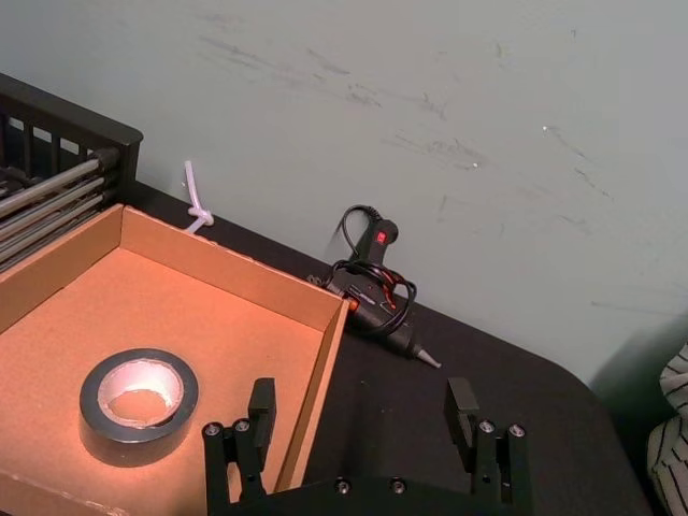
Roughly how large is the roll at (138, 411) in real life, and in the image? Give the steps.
True span ≈ 6.2 cm
Edges: (138, 349), (138, 464)
Span in the image = 464 - 349 = 115 px
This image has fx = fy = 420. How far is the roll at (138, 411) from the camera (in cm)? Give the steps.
Distance = focal length · true span / span in the image = 420 · 6.2 / 115 = 22.6 cm
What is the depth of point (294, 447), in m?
0.244
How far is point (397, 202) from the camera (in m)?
0.407
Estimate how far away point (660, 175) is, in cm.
35.8
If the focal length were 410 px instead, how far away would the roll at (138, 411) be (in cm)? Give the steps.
Distance = focal length · true span / span in the image = 410 · 6.2 / 115 = 22.1 cm
